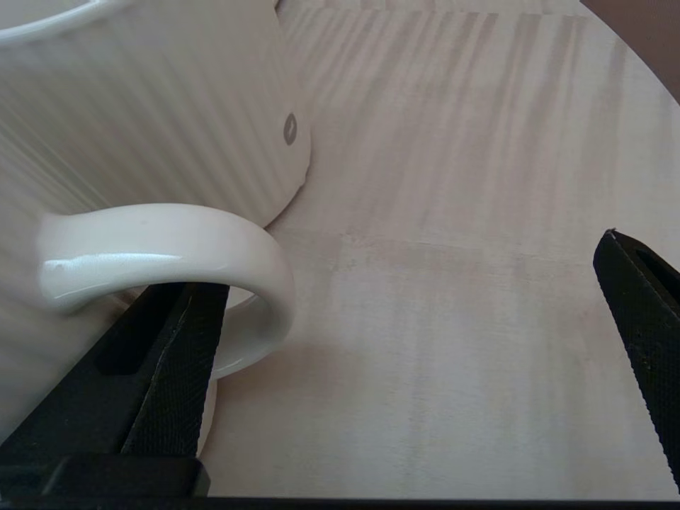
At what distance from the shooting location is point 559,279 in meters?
0.144

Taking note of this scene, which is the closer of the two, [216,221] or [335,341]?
[216,221]

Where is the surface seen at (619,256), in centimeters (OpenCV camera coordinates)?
(6.3, 0.0, 9.7)

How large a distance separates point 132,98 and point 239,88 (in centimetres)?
3.1

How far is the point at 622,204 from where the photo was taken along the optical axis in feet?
0.511

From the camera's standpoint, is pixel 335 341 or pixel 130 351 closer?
pixel 130 351

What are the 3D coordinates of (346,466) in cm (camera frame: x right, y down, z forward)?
(0.2, 6.1, 13.1)

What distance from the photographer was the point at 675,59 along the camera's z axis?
1.164ft

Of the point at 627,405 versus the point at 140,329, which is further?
the point at 627,405

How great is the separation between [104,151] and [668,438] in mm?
145

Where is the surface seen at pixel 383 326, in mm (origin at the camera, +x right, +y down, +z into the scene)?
(15, 23, 148)

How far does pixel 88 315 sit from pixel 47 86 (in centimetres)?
5.6

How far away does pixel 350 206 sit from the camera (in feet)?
0.567

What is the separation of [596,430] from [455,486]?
1.67 inches

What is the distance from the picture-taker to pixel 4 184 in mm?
79

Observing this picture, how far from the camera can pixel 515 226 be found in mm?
156

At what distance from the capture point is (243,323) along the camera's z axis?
122 mm

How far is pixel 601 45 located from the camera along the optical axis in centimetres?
19.9

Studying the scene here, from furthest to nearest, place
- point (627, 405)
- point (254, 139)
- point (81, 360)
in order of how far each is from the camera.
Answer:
point (254, 139), point (627, 405), point (81, 360)

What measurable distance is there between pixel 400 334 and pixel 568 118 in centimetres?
11.6

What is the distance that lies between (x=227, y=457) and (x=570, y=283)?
0.120 meters

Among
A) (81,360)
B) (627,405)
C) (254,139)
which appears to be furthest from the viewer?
(254,139)

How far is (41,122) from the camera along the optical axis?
4.51 inches
